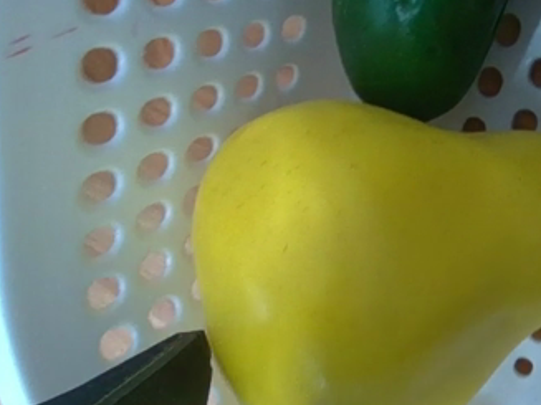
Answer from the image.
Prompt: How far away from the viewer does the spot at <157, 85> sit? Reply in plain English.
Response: It's roughly 140mm from the lens.

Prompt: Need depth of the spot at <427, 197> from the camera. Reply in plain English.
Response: The depth is 118mm.

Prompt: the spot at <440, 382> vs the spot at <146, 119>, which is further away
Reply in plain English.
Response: the spot at <146, 119>

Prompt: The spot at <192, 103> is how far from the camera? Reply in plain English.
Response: Looks like 148mm.

